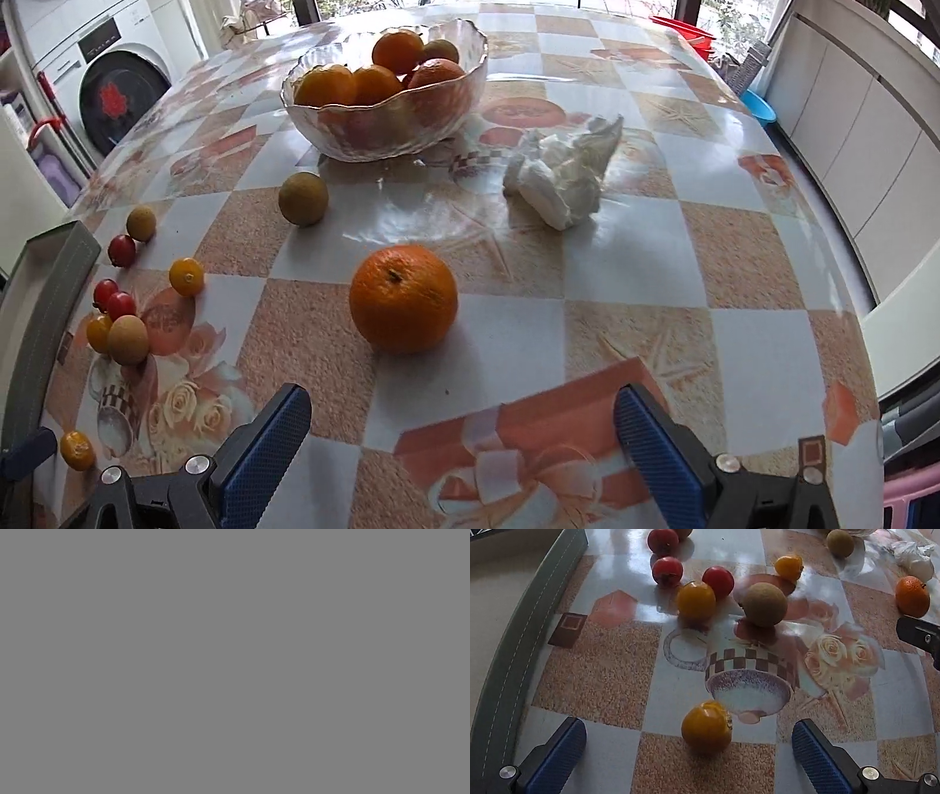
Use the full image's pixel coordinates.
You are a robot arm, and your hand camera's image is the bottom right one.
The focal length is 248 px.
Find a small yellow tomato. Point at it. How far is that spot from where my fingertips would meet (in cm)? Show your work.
Where the fingertips would meet: pixel (686, 712), depth: about 13.1 cm
Small yellow tomato: pixel (706, 726), depth: about 9.4 cm
Ahead = object depth - fingertip depth = 9.4 - 13.1 = -3.7 cm
Right of the fingertips: about 0.8 cm
Down from the fingertips: about -0.4 cm
Distance = sqrt(ahead^2 + right^2 + down^2) = sqrt((-3.7)^2 + 0.8^2 + (-0.4)^2) = 3.8 cm
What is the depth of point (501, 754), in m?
0.092
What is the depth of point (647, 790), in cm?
9.8
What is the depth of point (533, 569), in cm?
17.4
